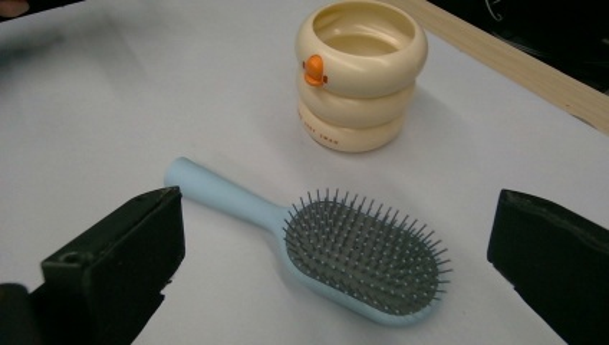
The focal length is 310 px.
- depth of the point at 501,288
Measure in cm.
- 22.0 centimeters.
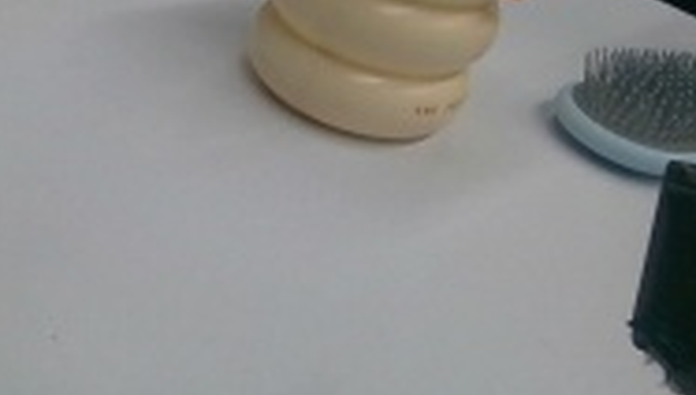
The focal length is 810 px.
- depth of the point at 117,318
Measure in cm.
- 23.4 centimeters.
